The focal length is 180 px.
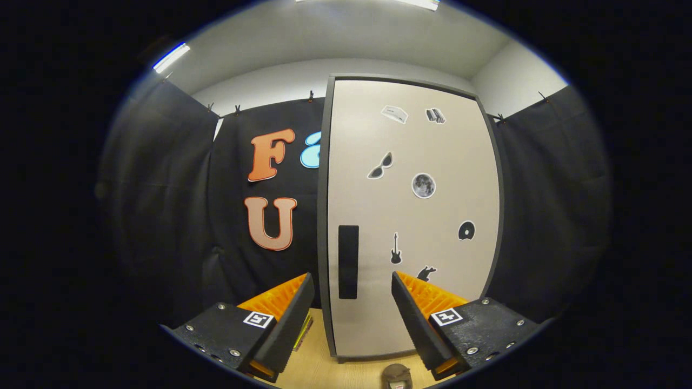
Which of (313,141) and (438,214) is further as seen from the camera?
(313,141)

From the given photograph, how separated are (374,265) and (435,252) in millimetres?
111

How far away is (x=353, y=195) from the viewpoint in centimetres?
27.7

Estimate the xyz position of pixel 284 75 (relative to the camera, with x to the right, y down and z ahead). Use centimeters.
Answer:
(-57.4, -123.1, 104.8)

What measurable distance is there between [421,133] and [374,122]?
88mm

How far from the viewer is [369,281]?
0.893 feet

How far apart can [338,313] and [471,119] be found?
0.53 meters

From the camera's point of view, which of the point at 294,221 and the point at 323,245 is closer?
the point at 323,245

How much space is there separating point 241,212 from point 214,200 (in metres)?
0.24

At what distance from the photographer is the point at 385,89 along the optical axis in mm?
287

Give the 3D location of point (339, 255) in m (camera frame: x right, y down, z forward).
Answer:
(-0.018, 0.099, 0.269)

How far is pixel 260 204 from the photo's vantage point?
787 mm

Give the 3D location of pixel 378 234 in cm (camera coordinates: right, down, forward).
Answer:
(4.3, 5.9, 27.5)

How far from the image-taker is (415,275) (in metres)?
0.27

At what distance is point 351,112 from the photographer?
0.932 ft

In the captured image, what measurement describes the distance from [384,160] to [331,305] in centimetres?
30.7

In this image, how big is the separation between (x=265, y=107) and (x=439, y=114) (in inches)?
40.10

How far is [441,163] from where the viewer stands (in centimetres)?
28.0

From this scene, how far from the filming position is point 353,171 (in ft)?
0.91

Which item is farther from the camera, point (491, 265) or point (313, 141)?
point (313, 141)

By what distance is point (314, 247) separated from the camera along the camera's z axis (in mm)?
765
